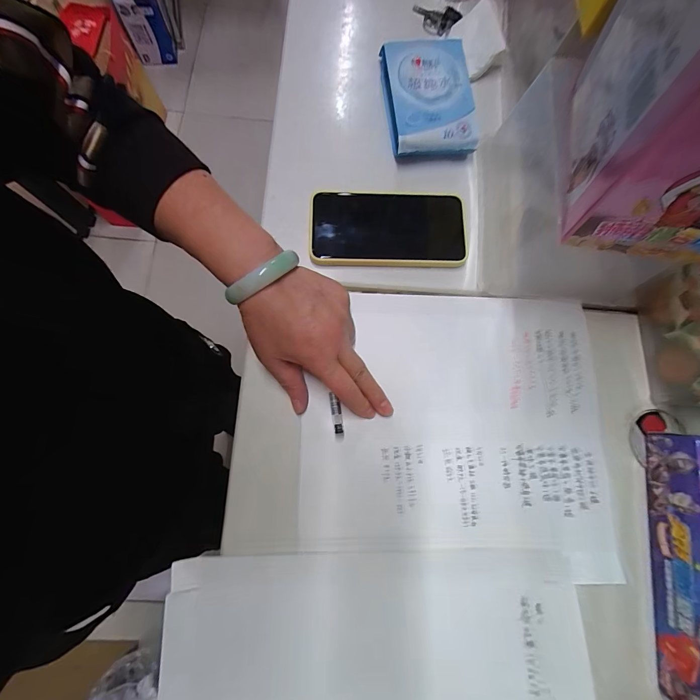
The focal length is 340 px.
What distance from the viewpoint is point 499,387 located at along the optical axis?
1.076 ft

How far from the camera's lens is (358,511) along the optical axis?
296mm

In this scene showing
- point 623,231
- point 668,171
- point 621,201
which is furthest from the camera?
point 623,231

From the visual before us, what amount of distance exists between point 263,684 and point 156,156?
0.415 m

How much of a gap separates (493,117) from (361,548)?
515 mm

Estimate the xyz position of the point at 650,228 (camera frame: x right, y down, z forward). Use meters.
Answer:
(0.184, -0.075, 0.210)

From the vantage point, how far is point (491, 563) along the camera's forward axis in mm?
288

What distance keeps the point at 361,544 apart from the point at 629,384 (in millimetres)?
296

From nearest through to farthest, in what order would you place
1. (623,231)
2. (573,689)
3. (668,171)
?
(668,171) < (623,231) < (573,689)

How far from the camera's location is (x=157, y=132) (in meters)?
0.255

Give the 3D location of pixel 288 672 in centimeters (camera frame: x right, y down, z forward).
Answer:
(-4.9, 26.0, 27.6)

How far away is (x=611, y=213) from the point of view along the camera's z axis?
0.676ft

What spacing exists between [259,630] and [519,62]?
2.080ft

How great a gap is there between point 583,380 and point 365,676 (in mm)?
321

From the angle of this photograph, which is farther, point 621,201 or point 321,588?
point 321,588

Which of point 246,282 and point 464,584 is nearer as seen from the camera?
point 246,282

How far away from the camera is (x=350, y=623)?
0.283 metres

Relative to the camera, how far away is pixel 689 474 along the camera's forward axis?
10.91 inches

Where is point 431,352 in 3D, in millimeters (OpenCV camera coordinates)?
(80, 3, 337)

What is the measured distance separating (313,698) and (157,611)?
1.094 metres

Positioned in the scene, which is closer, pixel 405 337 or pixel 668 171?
pixel 668 171

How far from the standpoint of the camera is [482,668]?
0.888 ft

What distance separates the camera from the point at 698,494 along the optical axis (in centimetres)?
27.0
